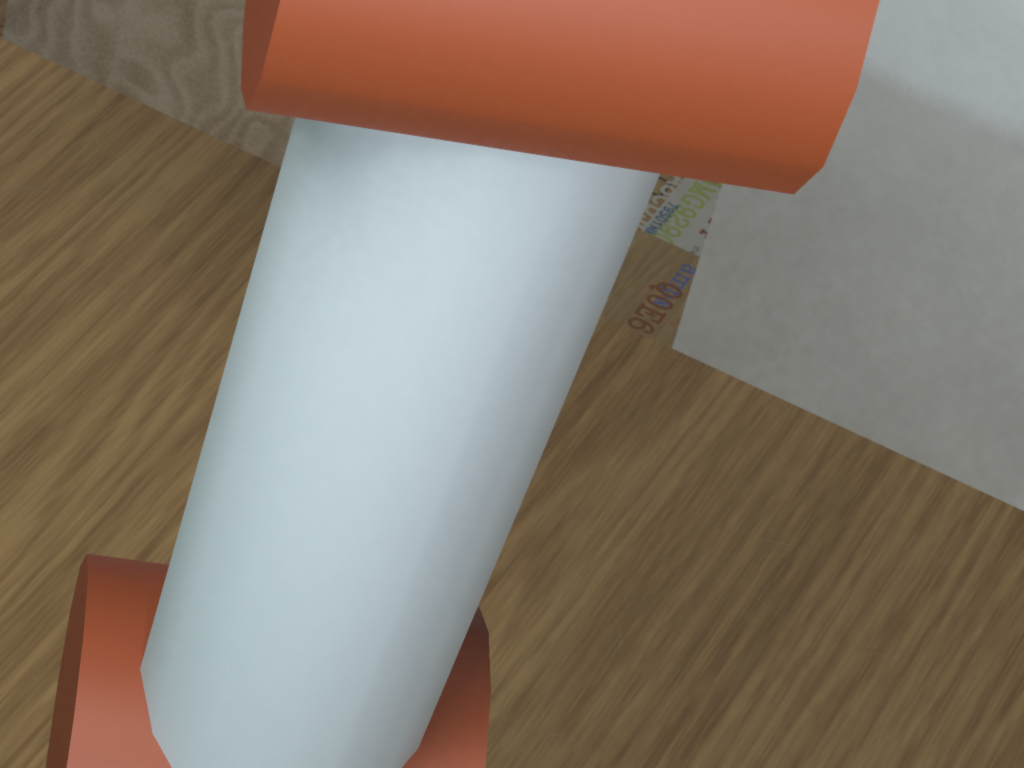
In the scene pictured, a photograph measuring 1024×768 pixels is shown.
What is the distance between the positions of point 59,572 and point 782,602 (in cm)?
24.6

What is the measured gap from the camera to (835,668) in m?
1.309

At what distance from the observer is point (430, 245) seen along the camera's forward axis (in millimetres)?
723

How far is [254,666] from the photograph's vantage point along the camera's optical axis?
0.865 m

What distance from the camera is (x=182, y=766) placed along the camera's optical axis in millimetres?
918

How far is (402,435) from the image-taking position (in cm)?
77.6

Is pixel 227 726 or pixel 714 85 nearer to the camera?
pixel 714 85

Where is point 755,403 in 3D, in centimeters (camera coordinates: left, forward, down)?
(-8.7, 141.1, 0.7)

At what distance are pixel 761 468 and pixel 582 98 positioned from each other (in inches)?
28.58

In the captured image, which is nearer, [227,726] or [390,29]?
[390,29]

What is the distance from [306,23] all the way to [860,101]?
1.303 metres

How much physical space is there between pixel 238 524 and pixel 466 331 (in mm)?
107

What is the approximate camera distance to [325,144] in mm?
725

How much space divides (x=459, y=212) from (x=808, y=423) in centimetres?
70.7

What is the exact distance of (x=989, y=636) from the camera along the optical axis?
1.339 m

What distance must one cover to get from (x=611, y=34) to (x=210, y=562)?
0.769 ft

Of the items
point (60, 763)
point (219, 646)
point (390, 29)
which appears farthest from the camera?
point (60, 763)

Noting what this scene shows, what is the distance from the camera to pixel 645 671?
128.8 centimetres

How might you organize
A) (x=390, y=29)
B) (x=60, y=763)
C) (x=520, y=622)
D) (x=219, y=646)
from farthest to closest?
(x=520, y=622)
(x=60, y=763)
(x=219, y=646)
(x=390, y=29)

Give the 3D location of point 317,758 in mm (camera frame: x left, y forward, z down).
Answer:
(44, 894, 85)

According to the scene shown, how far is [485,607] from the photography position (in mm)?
1296

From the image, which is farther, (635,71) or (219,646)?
(219,646)

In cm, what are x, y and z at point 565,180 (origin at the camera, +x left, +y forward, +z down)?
(-1.0, 70.4, -3.6)
